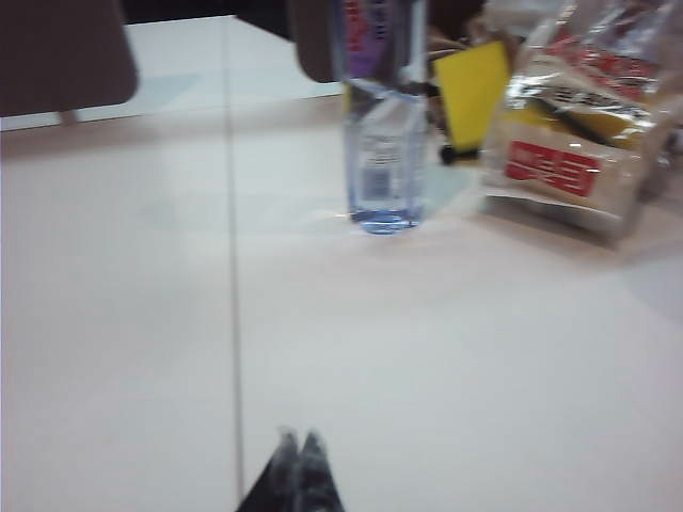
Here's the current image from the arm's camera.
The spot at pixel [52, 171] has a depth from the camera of 51.0 centimetres.
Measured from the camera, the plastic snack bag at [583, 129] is 34.0 centimetres away.
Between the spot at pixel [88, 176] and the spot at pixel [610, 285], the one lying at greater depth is the spot at pixel [88, 176].
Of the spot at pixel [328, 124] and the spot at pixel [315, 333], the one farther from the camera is the spot at pixel [328, 124].
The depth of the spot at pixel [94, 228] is 41.0 centimetres.
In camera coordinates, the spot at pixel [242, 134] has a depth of 57.1 centimetres.
